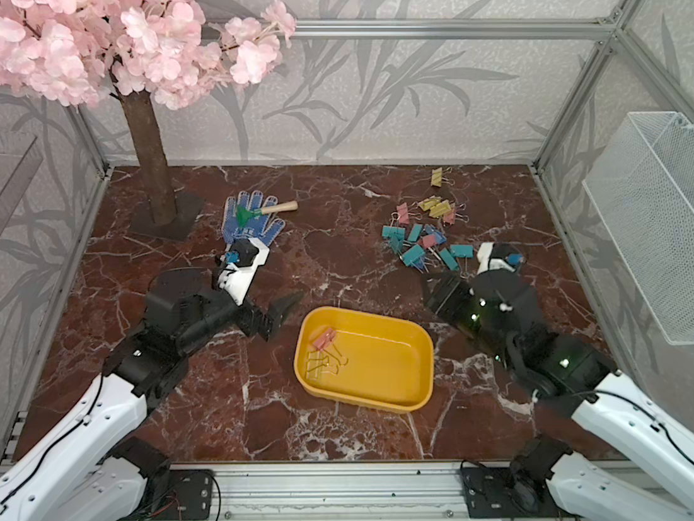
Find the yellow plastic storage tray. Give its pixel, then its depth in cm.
(393, 359), 89.8 cm
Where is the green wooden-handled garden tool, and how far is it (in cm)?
(244, 214), 111.6 cm
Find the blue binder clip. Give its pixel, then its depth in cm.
(429, 230), 105.7 cm
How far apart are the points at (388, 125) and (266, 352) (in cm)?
63.7
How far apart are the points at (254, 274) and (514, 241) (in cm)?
70.7
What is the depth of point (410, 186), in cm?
119.0
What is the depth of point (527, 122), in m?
1.186
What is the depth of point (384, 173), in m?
1.217
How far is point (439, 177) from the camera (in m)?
1.189
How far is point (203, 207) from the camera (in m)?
1.147
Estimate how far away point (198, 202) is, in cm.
115.7
